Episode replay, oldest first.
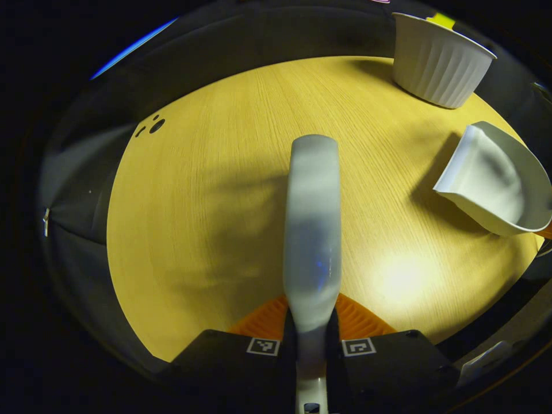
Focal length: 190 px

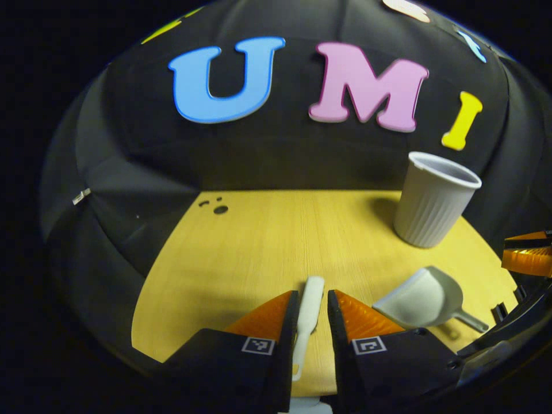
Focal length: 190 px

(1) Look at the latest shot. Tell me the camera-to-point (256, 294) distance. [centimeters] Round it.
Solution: approximately 34 cm
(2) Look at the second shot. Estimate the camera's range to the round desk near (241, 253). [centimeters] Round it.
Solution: approximately 44 cm
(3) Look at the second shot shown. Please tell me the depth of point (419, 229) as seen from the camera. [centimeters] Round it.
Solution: approximately 33 cm
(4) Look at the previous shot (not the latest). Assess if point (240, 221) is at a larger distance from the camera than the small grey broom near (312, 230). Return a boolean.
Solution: true
